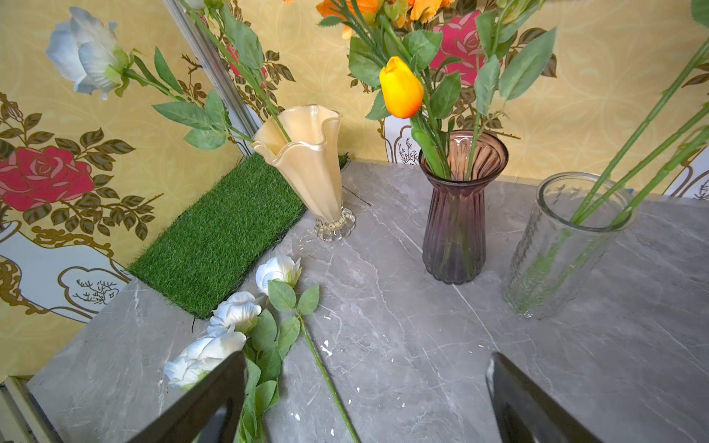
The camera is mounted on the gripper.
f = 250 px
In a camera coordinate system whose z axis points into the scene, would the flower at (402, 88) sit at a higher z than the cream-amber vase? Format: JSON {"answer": "no"}
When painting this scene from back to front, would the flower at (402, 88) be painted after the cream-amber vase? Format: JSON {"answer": "yes"}
